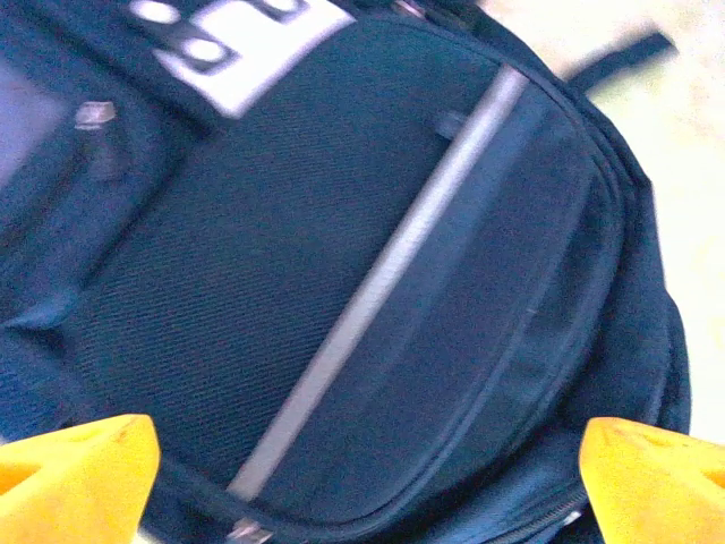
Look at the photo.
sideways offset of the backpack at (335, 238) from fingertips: left by 0.6 inches
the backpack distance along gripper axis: 4.2 inches
